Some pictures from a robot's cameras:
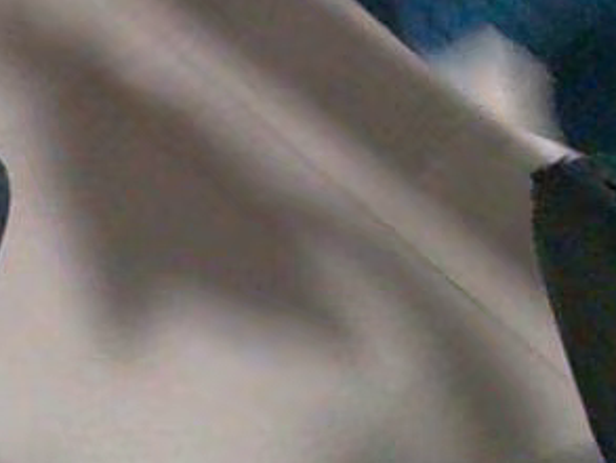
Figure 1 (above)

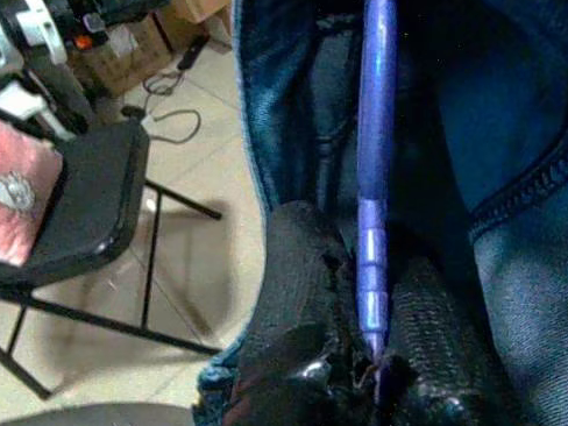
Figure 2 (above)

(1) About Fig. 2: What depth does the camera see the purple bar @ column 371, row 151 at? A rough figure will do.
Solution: 74 millimetres.
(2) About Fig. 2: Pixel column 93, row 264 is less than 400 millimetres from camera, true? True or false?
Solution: False.
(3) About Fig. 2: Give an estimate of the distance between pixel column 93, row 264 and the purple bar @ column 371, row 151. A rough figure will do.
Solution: 815 millimetres.
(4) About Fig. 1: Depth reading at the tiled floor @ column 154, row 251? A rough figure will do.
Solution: 909 millimetres.
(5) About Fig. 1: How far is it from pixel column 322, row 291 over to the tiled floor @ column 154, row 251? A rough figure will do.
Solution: 191 millimetres.
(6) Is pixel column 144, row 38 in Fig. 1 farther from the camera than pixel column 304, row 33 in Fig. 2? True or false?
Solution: True.
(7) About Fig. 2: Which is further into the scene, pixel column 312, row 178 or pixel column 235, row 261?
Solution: Pixel column 235, row 261.
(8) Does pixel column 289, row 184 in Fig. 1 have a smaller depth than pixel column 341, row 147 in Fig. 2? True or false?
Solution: False.
